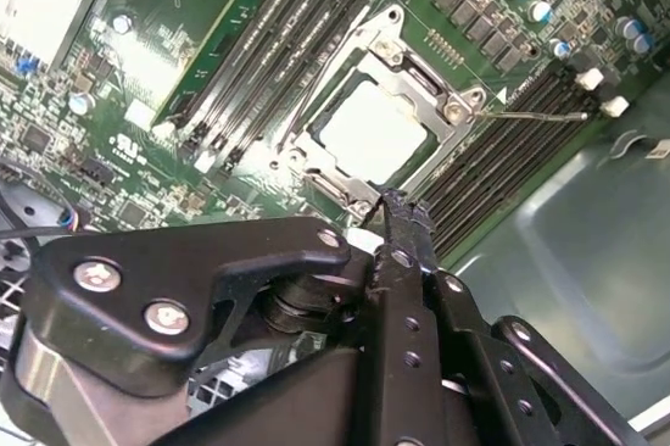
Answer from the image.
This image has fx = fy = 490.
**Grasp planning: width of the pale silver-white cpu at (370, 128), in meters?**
0.045 meters.

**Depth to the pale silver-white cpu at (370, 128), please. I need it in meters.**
0.239 meters.

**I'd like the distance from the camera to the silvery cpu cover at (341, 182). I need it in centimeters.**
25.4 centimeters.

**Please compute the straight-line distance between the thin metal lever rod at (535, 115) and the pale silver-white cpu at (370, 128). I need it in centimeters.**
8.2 centimeters.

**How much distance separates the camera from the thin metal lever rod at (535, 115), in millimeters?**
240 millimeters.

